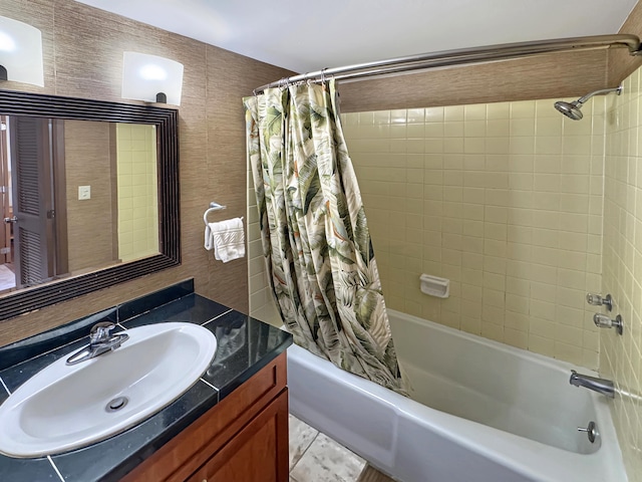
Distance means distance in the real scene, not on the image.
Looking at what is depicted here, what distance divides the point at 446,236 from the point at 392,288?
0.56m

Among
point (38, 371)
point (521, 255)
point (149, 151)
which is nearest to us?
point (38, 371)

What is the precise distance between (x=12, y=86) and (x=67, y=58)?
218mm

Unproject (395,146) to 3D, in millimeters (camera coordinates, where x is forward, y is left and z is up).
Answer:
(2367, -496, 629)

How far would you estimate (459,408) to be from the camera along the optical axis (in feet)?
7.14

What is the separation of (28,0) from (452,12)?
149 cm

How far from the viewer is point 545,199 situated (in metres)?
1.91

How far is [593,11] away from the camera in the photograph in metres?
1.39

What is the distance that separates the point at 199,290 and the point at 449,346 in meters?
1.59

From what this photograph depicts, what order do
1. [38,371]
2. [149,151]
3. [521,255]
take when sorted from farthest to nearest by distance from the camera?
[521,255], [149,151], [38,371]

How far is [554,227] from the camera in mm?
1908

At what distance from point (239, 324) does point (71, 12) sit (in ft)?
4.26

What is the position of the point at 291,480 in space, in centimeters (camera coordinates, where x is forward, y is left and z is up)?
(171, 14, -115)

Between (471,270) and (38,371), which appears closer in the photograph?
(38,371)

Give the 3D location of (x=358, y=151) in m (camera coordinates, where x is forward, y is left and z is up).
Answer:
(2.54, -0.27, 0.64)

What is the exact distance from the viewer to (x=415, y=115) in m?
2.25

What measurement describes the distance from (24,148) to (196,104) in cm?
74

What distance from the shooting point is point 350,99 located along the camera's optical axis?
251cm

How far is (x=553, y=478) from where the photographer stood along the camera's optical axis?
4.02ft

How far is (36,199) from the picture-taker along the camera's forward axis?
1.23 meters

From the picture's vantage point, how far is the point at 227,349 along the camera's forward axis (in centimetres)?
130

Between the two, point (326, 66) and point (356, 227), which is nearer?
point (356, 227)

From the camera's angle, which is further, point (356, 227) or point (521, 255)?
point (521, 255)
